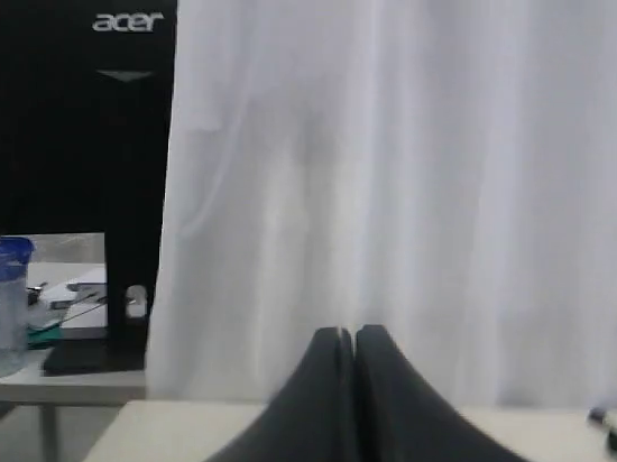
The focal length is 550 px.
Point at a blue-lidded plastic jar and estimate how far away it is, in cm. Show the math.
Location: (10, 251)
Edges: (12, 238), (12, 372)
Apparent size = 372 - 238 = 134 px
Physical size ≈ 18.1 cm
Distance from the camera = focal length · physical size / apparent size = 550 · 18.1 / 134 = 74.3 cm
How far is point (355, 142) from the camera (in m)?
0.64
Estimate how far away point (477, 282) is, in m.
0.71
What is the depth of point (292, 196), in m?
0.65
